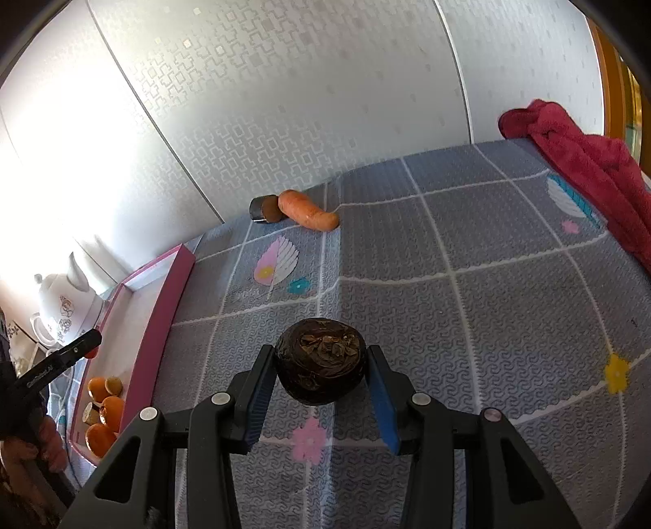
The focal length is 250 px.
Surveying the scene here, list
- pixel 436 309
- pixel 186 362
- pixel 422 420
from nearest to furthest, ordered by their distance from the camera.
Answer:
pixel 422 420
pixel 436 309
pixel 186 362

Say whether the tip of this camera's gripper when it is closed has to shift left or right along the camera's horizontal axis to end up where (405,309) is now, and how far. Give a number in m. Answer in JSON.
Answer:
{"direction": "right", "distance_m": 0.053}

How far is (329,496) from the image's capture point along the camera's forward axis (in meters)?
0.09

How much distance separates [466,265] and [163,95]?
38.8cm

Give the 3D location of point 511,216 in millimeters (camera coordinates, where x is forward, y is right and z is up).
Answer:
(161, 163, 57)

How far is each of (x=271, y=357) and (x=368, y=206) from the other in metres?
0.18

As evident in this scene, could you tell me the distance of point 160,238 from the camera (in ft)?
1.27

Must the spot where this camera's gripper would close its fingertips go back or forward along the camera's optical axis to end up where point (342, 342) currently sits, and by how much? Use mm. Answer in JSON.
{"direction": "back", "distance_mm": 22}

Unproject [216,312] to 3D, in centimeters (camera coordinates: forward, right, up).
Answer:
(22.8, -10.1, -2.9)

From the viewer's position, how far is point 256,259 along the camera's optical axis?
256 millimetres

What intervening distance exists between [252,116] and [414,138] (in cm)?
20.6

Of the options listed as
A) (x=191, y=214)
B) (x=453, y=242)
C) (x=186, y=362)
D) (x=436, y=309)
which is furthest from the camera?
(x=191, y=214)

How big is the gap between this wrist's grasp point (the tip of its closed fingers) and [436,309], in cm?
7.6

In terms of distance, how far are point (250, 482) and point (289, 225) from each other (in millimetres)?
245

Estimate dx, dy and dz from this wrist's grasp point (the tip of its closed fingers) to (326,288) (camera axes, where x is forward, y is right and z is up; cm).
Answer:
(6.1, 0.3, 3.2)

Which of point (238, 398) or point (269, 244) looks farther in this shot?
point (269, 244)

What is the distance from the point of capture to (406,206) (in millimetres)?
217

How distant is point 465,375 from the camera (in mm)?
112

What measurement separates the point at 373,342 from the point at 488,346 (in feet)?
0.23

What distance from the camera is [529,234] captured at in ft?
0.47

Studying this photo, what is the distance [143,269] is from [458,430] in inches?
16.99

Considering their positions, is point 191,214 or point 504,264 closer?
point 504,264

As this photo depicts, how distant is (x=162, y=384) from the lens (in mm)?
193

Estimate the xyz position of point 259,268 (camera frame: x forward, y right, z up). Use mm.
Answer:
(243, -60, 14)

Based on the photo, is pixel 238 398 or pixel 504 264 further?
pixel 504 264

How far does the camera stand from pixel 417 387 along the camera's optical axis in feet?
0.39

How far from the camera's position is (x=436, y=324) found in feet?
0.45
